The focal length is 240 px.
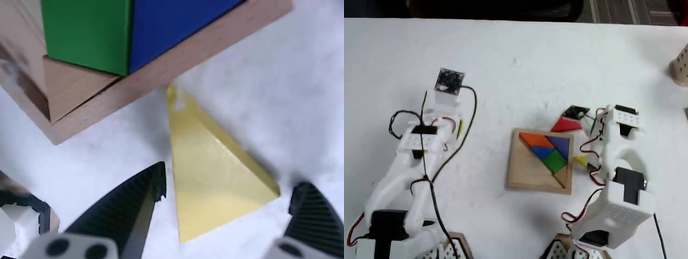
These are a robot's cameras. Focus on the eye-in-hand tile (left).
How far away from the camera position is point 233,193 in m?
0.12

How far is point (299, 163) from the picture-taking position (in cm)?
10.9

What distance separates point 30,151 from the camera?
15.1 centimetres

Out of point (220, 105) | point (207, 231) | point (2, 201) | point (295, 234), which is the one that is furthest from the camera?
point (2, 201)

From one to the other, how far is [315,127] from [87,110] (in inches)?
3.91

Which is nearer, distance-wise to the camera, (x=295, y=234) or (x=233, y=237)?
(x=295, y=234)

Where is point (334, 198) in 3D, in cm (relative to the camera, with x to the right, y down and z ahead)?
(7.4, 3.3, 11.5)

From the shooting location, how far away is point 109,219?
0.286 ft

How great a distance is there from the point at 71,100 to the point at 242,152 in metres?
0.08

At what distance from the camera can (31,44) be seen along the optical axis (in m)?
0.11

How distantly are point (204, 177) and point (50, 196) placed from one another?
0.392 ft

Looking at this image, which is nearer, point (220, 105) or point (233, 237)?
point (220, 105)

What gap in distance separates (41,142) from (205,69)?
10.9 cm

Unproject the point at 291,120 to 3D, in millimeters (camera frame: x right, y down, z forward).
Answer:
(47, -4, 100)

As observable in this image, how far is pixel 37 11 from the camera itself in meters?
0.10

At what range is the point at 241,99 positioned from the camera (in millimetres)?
100

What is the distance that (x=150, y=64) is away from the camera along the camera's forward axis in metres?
0.09

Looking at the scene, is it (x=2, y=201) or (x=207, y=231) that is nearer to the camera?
(x=207, y=231)

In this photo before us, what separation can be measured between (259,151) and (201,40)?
57 millimetres

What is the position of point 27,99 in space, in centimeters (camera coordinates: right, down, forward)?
(-7.4, -1.4, 11.9)

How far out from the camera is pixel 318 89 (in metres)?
0.09

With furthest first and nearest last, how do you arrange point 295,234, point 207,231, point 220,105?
point 207,231 > point 220,105 > point 295,234

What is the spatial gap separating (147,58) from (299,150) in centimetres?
7.5
